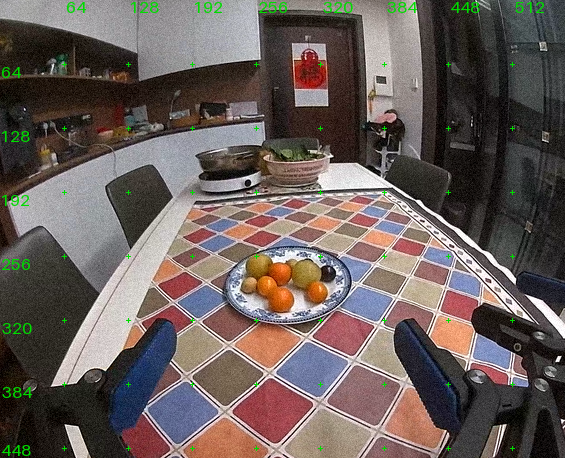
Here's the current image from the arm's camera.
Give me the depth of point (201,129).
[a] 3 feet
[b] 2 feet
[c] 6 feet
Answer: c
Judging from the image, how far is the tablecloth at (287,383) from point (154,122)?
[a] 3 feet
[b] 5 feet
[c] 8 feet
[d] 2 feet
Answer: c
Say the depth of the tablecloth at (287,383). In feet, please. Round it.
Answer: 1 foot.
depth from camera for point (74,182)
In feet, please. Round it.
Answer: 3 feet.
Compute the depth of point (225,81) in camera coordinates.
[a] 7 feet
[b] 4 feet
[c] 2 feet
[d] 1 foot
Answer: a
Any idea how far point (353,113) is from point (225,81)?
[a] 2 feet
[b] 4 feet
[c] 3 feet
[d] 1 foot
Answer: b
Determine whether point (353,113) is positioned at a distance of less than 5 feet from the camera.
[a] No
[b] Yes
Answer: a
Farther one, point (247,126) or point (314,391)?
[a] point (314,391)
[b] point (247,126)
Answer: b
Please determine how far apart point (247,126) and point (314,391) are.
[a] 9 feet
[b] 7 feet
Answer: b
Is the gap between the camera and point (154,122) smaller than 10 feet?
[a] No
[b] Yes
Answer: b
